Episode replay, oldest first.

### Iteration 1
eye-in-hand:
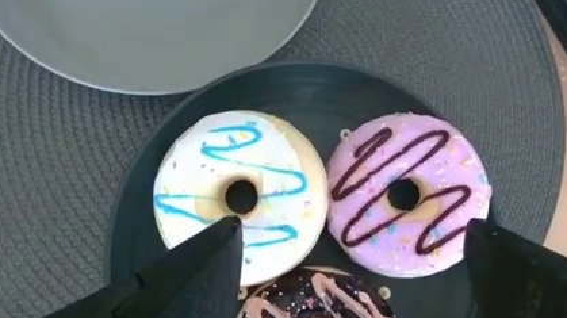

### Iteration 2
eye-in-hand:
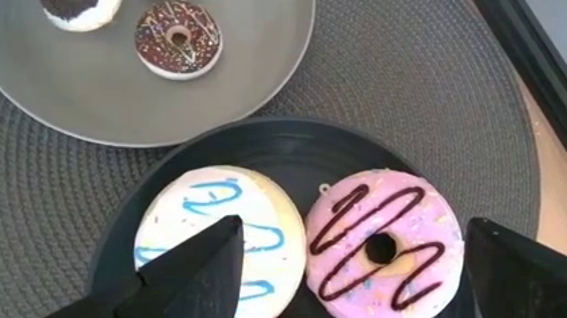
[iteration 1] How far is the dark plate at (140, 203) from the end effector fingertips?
approximately 143 mm
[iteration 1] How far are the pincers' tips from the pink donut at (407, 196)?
approximately 119 mm
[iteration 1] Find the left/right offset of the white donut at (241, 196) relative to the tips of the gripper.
45 mm to the left
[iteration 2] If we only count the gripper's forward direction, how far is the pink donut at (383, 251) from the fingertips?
approximately 104 mm
